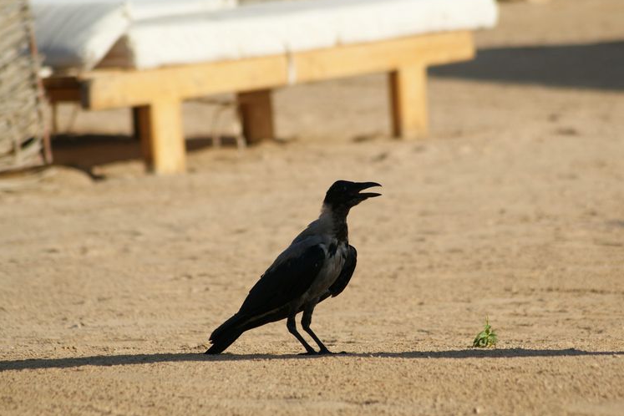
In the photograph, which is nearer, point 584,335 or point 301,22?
point 584,335

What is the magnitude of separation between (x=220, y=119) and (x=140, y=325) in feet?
51.6

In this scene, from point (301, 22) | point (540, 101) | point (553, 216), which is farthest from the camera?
point (540, 101)

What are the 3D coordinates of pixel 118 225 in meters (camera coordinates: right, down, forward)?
(-1.41, 0.13, 17.39)

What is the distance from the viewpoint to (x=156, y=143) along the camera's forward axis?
20801mm

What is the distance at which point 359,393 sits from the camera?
29.8ft

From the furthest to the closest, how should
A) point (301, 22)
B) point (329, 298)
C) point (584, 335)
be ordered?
1. point (301, 22)
2. point (329, 298)
3. point (584, 335)

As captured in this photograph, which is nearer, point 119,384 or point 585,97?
point 119,384

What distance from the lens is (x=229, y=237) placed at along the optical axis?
16.5 m

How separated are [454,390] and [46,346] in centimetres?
316

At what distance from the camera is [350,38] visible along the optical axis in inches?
883

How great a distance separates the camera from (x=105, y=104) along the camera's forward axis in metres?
19.2

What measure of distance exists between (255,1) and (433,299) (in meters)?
17.6

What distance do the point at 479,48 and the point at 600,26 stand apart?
2642 millimetres

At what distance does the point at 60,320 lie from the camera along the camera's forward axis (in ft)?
42.0

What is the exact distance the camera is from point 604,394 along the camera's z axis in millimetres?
8773

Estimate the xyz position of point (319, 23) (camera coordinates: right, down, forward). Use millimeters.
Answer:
(69, -1687, 21922)

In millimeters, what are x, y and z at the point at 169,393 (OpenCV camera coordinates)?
(-559, 728, 9414)

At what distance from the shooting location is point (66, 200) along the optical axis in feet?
63.6

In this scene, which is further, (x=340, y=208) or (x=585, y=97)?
(x=585, y=97)

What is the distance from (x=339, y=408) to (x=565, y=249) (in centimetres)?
639

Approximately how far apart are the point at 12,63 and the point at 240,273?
611 cm

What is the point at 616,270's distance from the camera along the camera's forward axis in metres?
13.9
